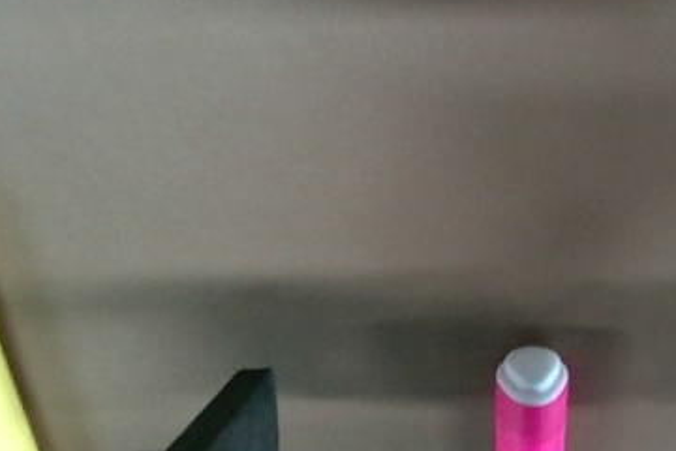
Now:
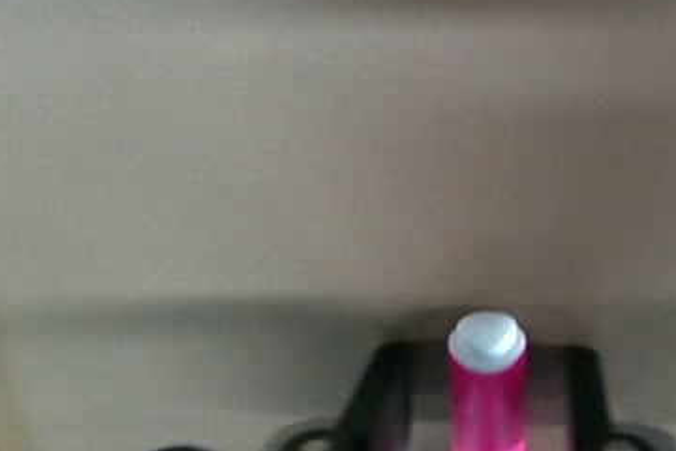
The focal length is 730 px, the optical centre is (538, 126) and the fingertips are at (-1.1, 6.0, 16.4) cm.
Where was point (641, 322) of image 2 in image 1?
[663, 304]
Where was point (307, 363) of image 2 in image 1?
[327, 339]
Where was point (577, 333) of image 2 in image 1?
[598, 314]
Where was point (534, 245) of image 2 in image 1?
[555, 234]
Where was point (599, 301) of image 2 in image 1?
[620, 285]
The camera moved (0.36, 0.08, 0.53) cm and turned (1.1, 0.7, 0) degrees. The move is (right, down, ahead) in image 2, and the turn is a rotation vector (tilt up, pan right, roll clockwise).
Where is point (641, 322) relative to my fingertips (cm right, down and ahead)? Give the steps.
In image 1: (663, 304)
Lens distortion: small
With the camera's turn undone = (663, 304) rotated by (-1.1, -0.7, 0) degrees = (654, 319)
Parallax in x = 654 - 641 = 13 px
Pixels from centre = 654 - 538 = 116 px
Depth = (focal length × move right - pixels from centre × move ahead) / parallax = (730 × 0.36 - 116 × 0.53) / 13 = (262.8 - 61.48) / 13 = 201.32 / 13 = 15.5 cm
Right of the camera = (x - centre x) × depth / focal length = (641 - 538) × 15.5 / 730 = 2.2 cm
Down from the camera = (y - centre y) × depth / focal length = (322 - 126) × 15.5 / 730 = 4.2 cm
From the fingertips = (right, down, depth) - fingertips = (2.2, 4.2, 15.5) - (-1.1, 6.0, 16.4) = (3.3, -1.8, -0.9) cm
Between the fingers? no
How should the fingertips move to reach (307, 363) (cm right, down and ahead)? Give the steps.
In image 1: (327, 339)
Lens distortion: small
With the camera's turn undone = (327, 339) rotated by (-1.1, -0.7, 0) degrees = (316, 355)
Parallax in x = 316 - 307 = 9 px, too small to triangulate
Estimated depth ≈ 15.5 cm
Right of the camera = (x - centre x) × depth / focal length = (307 - 538) × 15.5 / 730 = -4.9 cm
Down from the camera = (y - centre y) × depth / focal length = (363 - 126) × 15.5 / 730 = 5.0 cm
From the fingertips = (right, down, depth) - fingertips = (-4.9, 5.0, 15.5) - (-1.1, 6.0, 16.4) = (-3.8, -1.0, -0.9) cm
Between the fingers? maybe
